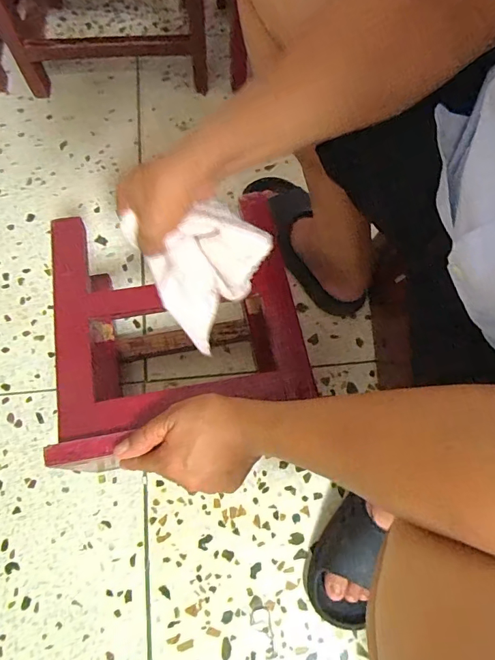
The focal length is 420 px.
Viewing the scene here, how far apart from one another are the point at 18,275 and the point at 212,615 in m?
0.565

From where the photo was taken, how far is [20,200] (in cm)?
70.0

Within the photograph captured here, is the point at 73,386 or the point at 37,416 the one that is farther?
the point at 37,416

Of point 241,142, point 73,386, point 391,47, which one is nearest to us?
point 391,47

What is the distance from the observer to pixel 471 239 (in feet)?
0.839

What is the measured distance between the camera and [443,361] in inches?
15.84

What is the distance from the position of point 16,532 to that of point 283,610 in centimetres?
36.6

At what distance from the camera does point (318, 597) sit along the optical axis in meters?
0.544

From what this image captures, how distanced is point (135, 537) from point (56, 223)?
0.416m

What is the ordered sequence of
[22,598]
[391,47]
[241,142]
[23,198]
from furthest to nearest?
[23,198] → [22,598] → [241,142] → [391,47]

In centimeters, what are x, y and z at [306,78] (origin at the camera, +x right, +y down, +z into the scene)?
(4.5, -19.2, 31.9)

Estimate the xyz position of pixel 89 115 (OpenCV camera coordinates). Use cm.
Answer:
(-28.5, -38.8, 75.9)

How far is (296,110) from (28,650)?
2.175ft

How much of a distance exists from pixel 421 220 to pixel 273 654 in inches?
23.37

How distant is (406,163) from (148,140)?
456 millimetres

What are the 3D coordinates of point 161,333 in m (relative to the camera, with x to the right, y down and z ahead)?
(-0.128, 0.005, 0.629)

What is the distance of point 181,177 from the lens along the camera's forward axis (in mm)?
371

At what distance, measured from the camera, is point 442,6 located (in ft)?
0.896

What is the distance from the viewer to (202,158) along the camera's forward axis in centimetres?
36.3

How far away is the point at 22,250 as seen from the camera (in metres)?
0.674

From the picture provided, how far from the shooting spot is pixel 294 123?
1.139 ft

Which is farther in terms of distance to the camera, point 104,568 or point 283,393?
point 104,568

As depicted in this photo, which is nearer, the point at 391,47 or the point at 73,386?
the point at 391,47
